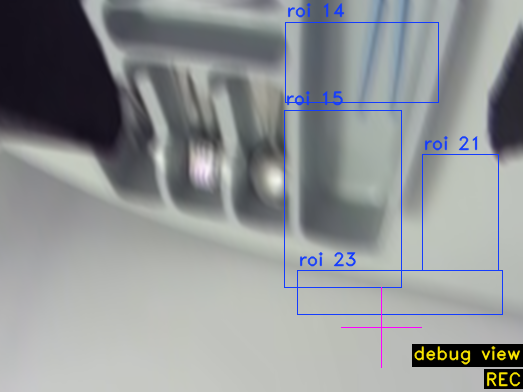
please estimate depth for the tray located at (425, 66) 33.3 cm.
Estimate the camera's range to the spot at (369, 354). 74.8 cm.
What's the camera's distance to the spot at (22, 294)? 84.8 cm.
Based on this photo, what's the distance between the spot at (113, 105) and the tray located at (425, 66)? 26.5 cm.
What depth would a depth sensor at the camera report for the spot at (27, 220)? 90.8 cm.
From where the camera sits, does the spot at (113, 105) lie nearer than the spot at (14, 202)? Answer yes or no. Yes.
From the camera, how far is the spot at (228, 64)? 37.8 cm.
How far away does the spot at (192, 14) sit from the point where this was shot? 39.4 cm.
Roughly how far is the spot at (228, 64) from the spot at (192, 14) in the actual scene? 5.0 cm.
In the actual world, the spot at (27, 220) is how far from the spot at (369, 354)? 57.0 cm.
